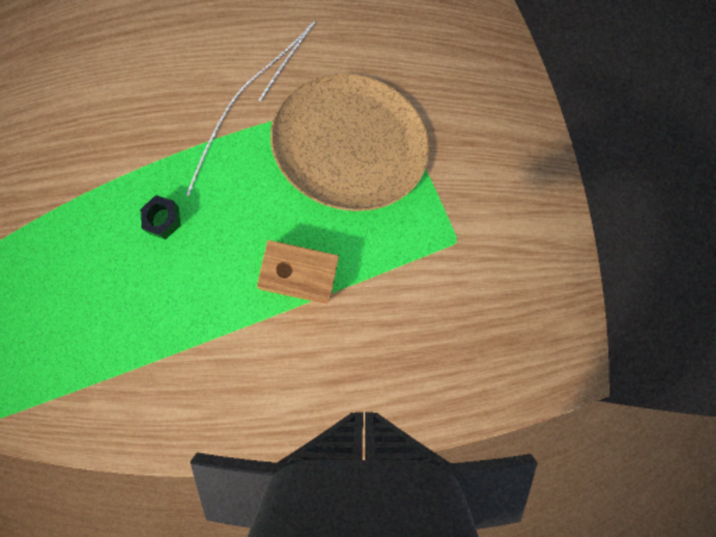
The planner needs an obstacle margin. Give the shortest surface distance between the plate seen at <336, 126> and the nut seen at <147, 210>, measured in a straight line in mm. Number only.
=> 115
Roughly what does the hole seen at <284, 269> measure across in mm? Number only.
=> 16
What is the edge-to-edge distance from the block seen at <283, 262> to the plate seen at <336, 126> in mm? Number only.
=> 51
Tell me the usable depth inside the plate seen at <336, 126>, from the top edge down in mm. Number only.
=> 11
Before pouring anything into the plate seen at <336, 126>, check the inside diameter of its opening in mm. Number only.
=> 178
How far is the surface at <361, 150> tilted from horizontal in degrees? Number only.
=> 0
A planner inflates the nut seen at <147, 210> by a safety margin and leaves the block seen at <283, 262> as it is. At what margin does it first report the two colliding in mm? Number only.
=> 99
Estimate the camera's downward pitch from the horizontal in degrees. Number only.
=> 76
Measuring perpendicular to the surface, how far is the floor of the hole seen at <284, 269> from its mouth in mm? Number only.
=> 14
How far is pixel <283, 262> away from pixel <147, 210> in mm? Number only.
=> 155
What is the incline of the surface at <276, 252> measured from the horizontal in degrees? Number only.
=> 0
